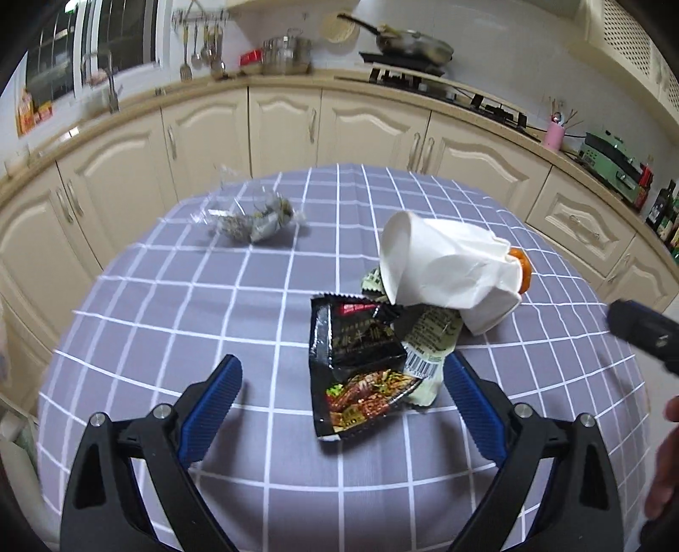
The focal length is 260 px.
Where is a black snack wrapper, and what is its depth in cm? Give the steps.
Pixel: (357, 357)
Opposite edges: (310, 368), (403, 362)
Size in the image = sqrt((403 - 310)^2 + (368 - 362)^2) = 93 px
Real size ≈ 4.5 cm
Distance from the camera = focal length * real size / size in the image = 260 * 4.5 / 93 = 12.6 cm
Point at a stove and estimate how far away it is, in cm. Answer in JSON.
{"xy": [404, 73], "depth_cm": 72.7}
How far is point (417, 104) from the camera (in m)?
0.646
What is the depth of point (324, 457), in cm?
10.3
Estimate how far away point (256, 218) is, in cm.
18.5
